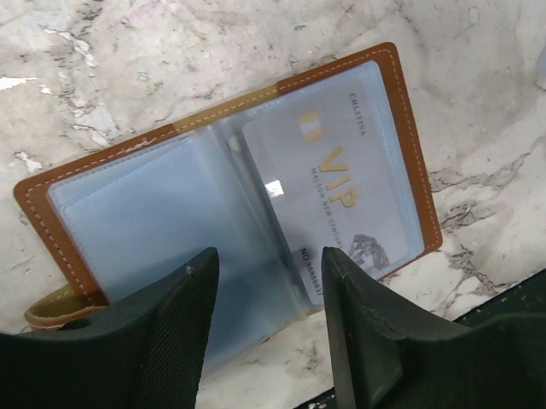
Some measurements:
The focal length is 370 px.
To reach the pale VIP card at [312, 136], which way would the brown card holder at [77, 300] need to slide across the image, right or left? right
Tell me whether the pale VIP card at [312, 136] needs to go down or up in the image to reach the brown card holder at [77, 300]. down
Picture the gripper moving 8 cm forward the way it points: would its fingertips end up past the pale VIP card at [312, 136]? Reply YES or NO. YES.
